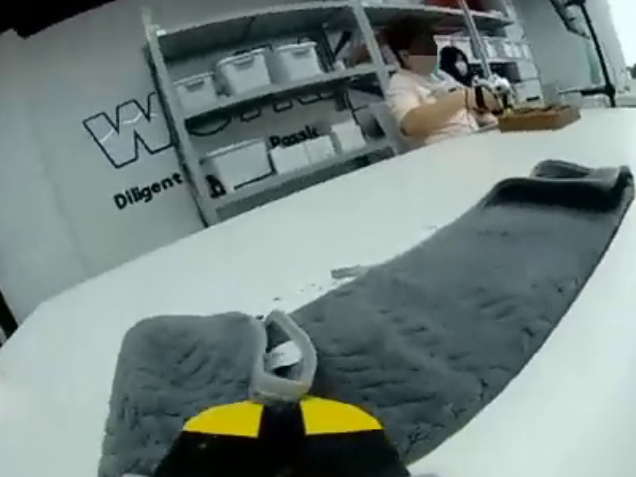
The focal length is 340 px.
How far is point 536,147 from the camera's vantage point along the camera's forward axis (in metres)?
0.675

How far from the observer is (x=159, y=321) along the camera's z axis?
8.83 inches

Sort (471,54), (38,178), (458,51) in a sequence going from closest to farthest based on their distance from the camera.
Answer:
(38,178) → (458,51) → (471,54)

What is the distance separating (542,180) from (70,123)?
2653mm

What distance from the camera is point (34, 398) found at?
0.235 metres

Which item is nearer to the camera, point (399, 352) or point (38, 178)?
point (399, 352)

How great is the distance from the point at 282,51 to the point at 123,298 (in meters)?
1.963

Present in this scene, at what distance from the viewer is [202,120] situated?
233.8 centimetres

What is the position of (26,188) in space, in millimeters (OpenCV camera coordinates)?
(-2007, -380, 1663)

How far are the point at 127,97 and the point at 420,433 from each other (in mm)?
2656

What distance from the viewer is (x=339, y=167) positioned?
9.188 feet

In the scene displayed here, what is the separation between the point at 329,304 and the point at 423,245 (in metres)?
0.116

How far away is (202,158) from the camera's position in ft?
7.073

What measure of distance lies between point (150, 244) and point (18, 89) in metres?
1.658

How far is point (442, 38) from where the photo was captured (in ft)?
8.783

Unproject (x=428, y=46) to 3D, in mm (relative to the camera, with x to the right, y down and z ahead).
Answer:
(522, -861, 1286)

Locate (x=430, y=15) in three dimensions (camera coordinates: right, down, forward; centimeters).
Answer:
(118.6, -221.6, 268.2)

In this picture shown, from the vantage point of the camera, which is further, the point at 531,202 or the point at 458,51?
the point at 458,51

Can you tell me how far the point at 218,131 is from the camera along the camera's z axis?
2417mm

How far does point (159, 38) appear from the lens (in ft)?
5.309

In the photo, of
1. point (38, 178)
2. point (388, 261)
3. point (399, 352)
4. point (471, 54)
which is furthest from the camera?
point (471, 54)

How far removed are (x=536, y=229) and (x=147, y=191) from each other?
8.055 feet

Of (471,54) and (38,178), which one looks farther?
(471,54)
